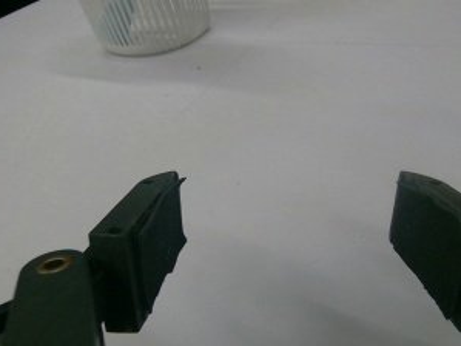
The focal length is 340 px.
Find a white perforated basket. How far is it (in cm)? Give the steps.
Location: (141, 27)
Edge pixels: (93, 27), (207, 27)
Span in pixels = 207 - 93 = 114 px
True span: about 11.2 cm
Depth = focal length * true span / span in pixels = 340 * 11.2 / 114 = 33.4 cm
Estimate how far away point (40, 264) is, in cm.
6.7
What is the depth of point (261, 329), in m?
0.127
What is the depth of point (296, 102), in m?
0.231
